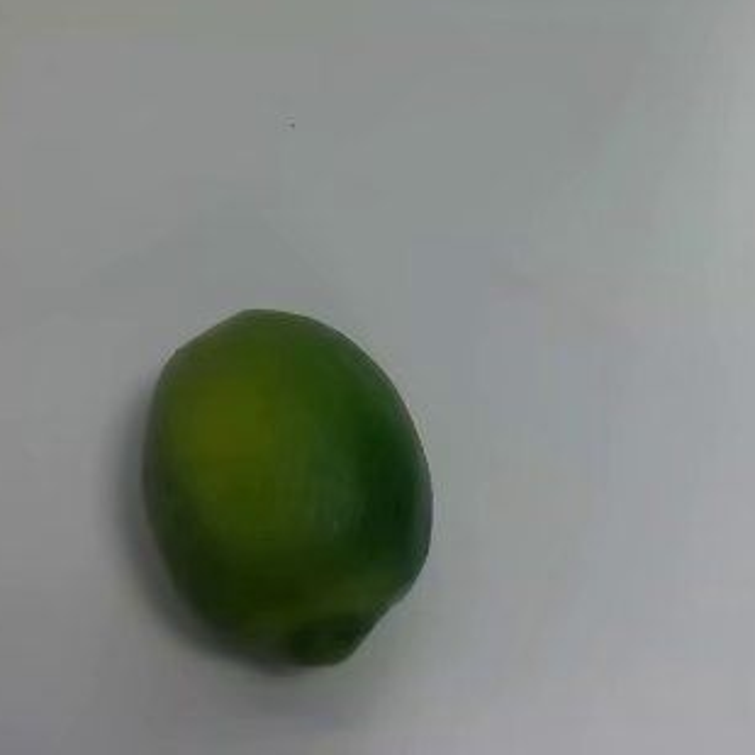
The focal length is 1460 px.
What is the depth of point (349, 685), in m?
0.34
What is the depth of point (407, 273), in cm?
40.3
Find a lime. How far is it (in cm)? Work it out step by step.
Position in the image: (288, 481)
Opposite edges: (214, 326), (357, 647)
Size in pixels = √((357 - 214)² + (647 - 326)²) = 351 px
Physical size ≈ 8.3 cm
Distance = focal length · physical size / size in pixels = 1460 · 8.3 / 351 = 34.5 cm
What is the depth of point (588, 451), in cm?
37.1
